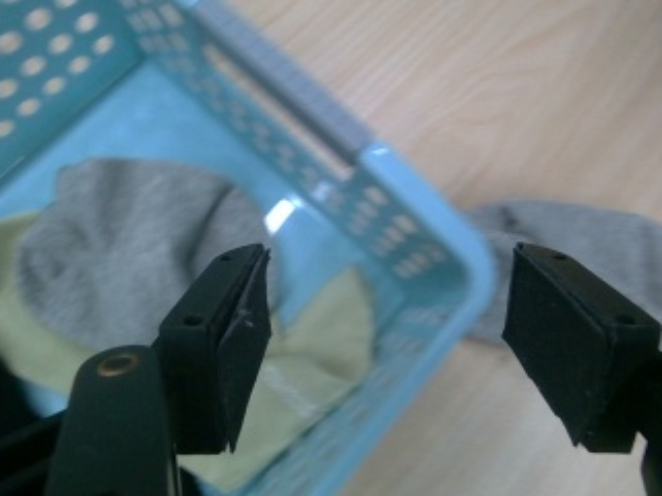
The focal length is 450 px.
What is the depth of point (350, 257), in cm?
23.1
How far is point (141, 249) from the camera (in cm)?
17.7
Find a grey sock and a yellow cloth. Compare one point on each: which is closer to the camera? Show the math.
Grey sock: pixel (139, 222), depth ~ 18.2 cm
Yellow cloth: pixel (319, 354), depth ~ 20.6 cm
Compare the depths: 18.2 < 20.6
Closer: grey sock
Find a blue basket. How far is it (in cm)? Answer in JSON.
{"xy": [54, 81], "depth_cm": 20.7}
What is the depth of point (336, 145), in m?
0.159
